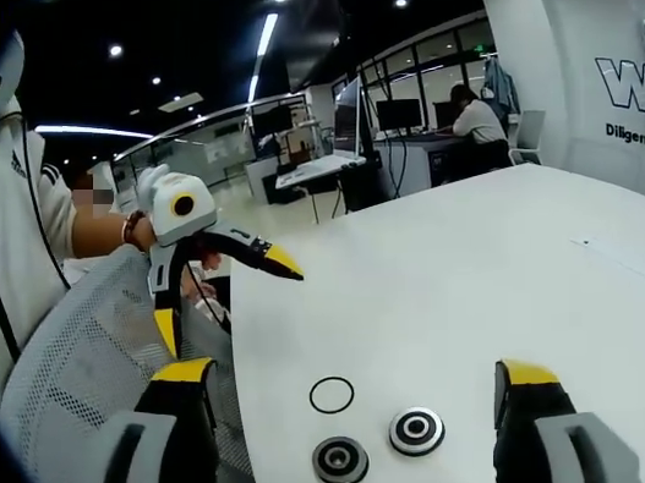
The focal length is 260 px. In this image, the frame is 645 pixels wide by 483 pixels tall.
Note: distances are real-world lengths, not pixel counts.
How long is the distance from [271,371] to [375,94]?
18.186 ft

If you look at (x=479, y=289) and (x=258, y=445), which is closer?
(x=258, y=445)

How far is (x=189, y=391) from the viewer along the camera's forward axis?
0.251ft

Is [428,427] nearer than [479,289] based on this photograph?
Yes

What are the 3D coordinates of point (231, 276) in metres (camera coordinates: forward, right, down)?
(0.498, -0.183, 0.071)

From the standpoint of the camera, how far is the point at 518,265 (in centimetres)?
30.5

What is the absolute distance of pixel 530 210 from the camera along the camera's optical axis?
17.59 inches

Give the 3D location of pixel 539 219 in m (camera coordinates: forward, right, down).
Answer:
(0.404, 0.451, -0.048)

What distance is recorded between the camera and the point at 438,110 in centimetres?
303.1

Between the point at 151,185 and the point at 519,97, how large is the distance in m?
2.60

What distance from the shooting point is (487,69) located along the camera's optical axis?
5.292ft

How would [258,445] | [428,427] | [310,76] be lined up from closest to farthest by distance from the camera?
[428,427] → [258,445] → [310,76]

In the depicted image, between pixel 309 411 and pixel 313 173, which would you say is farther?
pixel 313 173

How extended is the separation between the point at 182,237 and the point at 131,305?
0.318ft

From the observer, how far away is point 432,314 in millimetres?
281

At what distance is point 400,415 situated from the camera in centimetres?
16.5

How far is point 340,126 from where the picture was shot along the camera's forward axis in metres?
0.86

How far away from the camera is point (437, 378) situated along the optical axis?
20.3 cm

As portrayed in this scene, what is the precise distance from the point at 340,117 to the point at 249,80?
4425mm

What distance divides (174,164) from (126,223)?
219.41 inches

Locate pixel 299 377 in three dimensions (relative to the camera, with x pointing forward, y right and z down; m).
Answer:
(0.249, -0.027, 0.144)

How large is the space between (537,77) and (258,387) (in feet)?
8.42

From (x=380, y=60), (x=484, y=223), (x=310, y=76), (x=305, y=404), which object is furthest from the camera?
(x=380, y=60)
